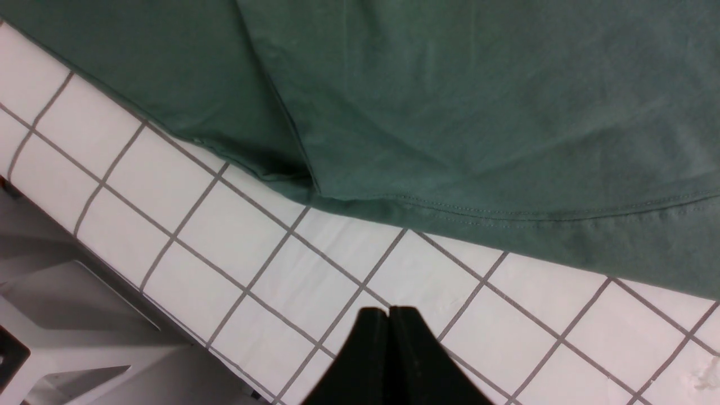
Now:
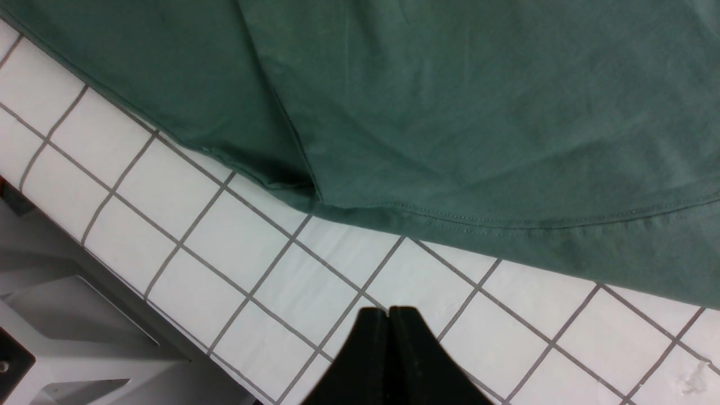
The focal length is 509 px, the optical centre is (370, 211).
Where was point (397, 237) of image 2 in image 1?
[399, 229]
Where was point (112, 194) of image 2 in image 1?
[102, 186]
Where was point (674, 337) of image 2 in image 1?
[687, 332]
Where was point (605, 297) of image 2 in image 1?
[616, 291]
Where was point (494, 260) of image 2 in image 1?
[500, 252]
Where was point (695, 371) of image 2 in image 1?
[709, 367]
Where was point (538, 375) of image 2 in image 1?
[545, 371]
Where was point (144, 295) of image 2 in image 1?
[139, 288]
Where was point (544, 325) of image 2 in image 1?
[553, 320]
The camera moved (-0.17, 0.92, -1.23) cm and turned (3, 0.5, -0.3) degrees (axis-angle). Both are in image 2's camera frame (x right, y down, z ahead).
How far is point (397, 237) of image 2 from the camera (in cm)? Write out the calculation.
In image 1: (399, 229)
Lens distortion: small
Corrected for the turn = (399, 229) rotated by (-3, -0.5, 0.3) degrees = (394, 256)
Disparity in y = 256 - 237 = 19 px
Pixels from centre = 256 - 211 = 45 px
Depth = (focal length * move down - pixels from centre * move ahead) / disparity = (509 * 0.92 - 45 * (-1.23)) / 19 = (468.28 - (-55.35)) / 19 = 523.63 / 19 = 27.6 cm
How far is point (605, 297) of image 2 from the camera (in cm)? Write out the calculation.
In image 1: (616, 291)
Lens distortion: small
Corrected for the turn = (616, 291) rotated by (-3, -0.5, 0.3) degrees = (612, 319)
Disparity in y = 319 - 297 = 22 px
Pixels from centre = 319 - 211 = 108 px
Depth = (focal length * move down - pixels from centre * move ahead) / disparity = (509 * 0.92 - 108 * (-1.23)) / 22 = (468.28 - (-132.84)) / 22 = 601.12 / 22 = 27.3 cm
